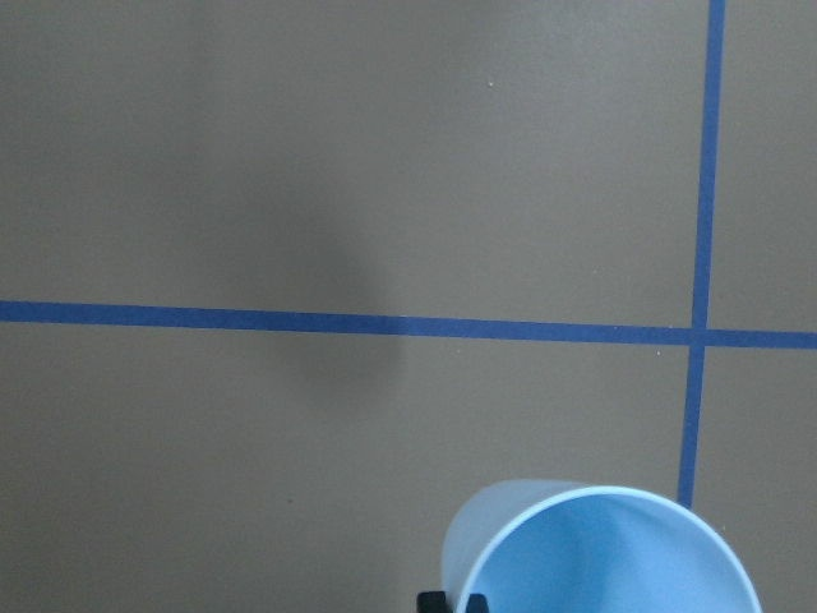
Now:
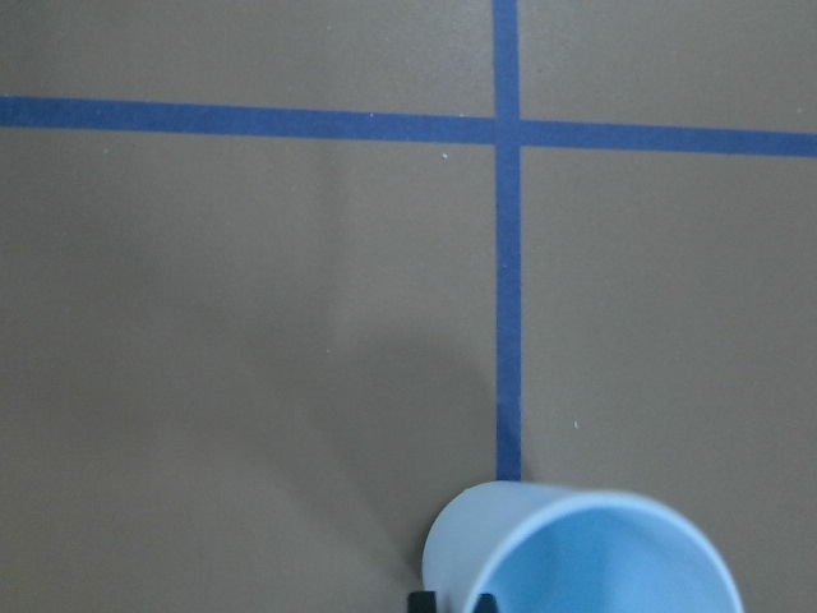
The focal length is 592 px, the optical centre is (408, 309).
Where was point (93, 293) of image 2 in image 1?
[447, 436]
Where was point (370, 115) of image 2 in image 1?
[615, 327]
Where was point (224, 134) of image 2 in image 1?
[528, 340]
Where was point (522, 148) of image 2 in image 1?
[706, 348]
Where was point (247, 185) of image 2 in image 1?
[539, 372]
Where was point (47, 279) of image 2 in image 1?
[423, 428]
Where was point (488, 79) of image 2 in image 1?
[689, 303]
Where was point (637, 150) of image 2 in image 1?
[779, 348]
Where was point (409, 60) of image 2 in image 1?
[641, 292]
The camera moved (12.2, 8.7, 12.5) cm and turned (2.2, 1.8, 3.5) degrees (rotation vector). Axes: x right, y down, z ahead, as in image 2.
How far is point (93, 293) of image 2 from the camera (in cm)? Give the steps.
In image 1: (447, 436)
Lens distortion: small
With the camera's turn undone = (447, 436) rotated by (-2.2, -1.8, -3.5) degrees = (437, 458)
Shift in x = 437 − 93 = 344 px
Pixels from centre = 437 − 408 = 29 px
Depth = (focal length × move right − pixels from centre × move ahead) ÷ shift = (592 × 12.2 − 29 × 12.5) ÷ 344 = (7222.4 − 362.5) ÷ 344 = 6859.9 ÷ 344 = 19.9 cm
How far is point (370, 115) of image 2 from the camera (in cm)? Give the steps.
In image 1: (615, 327)
Lens distortion: small
With the camera's turn undone = (615, 327) rotated by (-2.2, -1.8, -3.5) degrees = (596, 337)
Shift in x = 596 − 370 = 226 px
Pixels from centre = 596 − 408 = 188 px
Depth = (focal length × move right − pixels from centre × move ahead) ÷ shift = (592 × 12.2 − 188 × 12.5) ÷ 226 = (7222.4 − 2350) ÷ 226 = 4872.4 ÷ 226 = 21.6 cm
